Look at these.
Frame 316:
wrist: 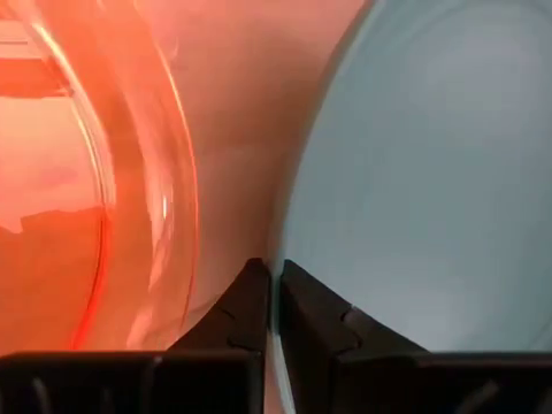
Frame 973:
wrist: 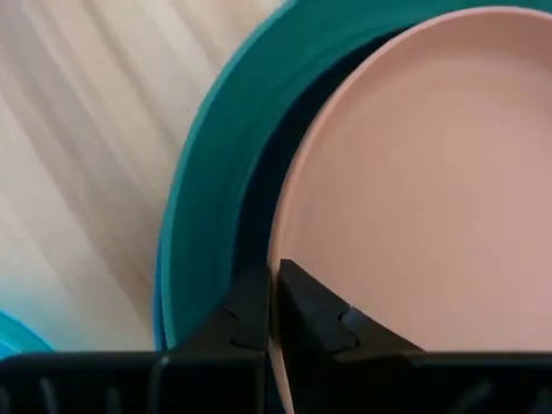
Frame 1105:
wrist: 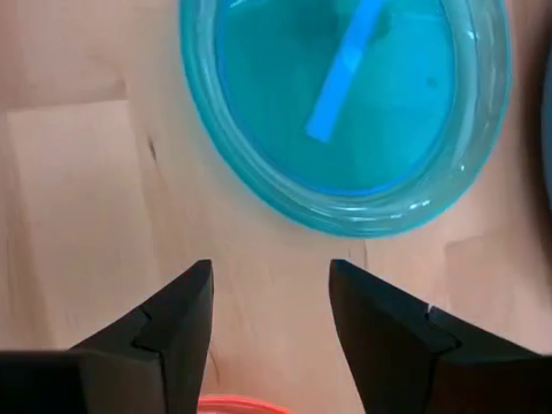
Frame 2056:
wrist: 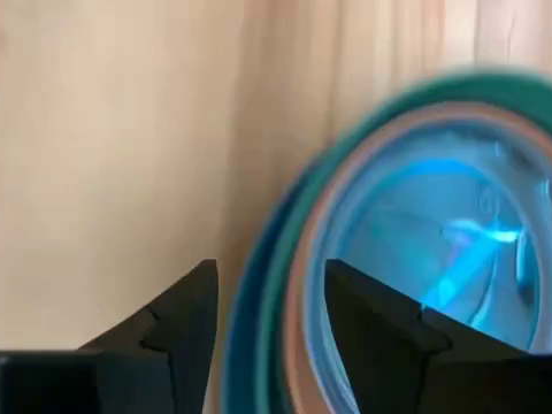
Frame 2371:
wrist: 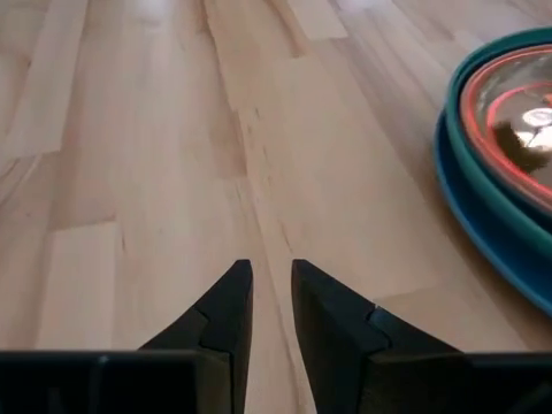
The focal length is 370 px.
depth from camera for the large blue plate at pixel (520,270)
206 millimetres.
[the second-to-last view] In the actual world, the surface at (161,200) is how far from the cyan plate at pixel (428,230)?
133 millimetres.
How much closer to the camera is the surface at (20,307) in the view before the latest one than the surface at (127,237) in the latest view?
94 millimetres.
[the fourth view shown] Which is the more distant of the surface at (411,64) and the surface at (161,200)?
The surface at (411,64).
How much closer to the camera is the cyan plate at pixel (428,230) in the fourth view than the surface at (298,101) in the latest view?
139 millimetres.
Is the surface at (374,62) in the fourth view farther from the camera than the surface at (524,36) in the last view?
Nope.
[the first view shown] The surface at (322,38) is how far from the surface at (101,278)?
115 millimetres.
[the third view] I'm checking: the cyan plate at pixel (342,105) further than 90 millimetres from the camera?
Yep.
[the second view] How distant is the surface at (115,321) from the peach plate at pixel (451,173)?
155 millimetres.
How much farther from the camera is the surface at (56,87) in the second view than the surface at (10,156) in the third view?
38 millimetres.
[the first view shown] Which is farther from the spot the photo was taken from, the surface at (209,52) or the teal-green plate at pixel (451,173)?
The teal-green plate at pixel (451,173).
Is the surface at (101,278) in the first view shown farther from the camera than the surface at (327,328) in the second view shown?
Yep.
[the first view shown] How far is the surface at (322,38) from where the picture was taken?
143 millimetres.
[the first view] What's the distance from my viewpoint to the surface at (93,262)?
90 millimetres.
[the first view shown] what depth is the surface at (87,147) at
88 millimetres.
